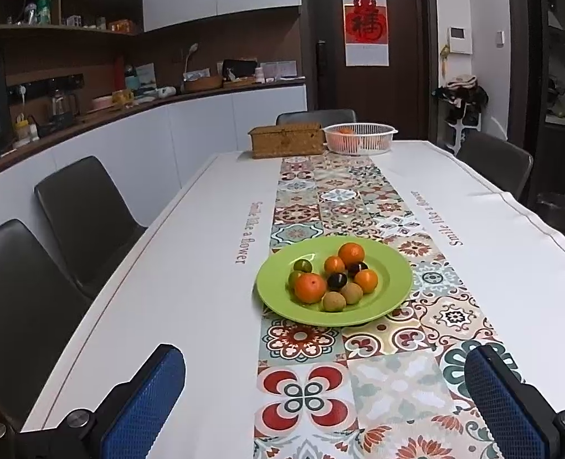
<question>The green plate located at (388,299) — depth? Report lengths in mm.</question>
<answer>415 mm</answer>
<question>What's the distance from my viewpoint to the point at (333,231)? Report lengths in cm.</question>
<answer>64 cm</answer>
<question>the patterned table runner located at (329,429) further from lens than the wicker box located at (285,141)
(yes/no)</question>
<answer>no</answer>
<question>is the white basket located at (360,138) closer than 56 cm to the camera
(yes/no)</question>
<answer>no</answer>
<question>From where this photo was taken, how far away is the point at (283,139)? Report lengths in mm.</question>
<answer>1178 mm</answer>
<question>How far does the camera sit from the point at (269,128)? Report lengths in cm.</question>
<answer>125 cm</answer>
